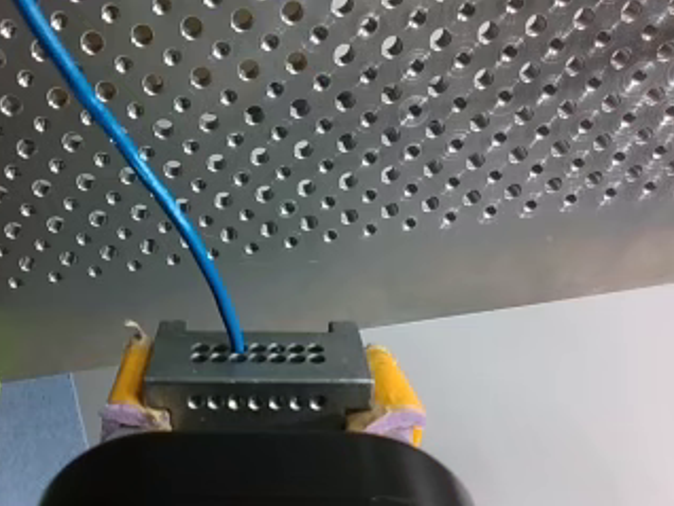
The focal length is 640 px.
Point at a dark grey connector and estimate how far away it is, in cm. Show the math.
Pixel: (251, 365)
Edge pixels: (145, 375), (372, 378)
Size in the image = √((372 − 145)² + (378 − 375)²) = 227 px
Actual size ≈ 3.7 cm
Distance from the camera = focal length × actual size ÷ size in the image = 640 × 3.7 ÷ 227 = 10.4 cm
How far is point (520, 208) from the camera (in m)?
0.320
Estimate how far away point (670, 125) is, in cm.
29.6
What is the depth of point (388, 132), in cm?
29.4
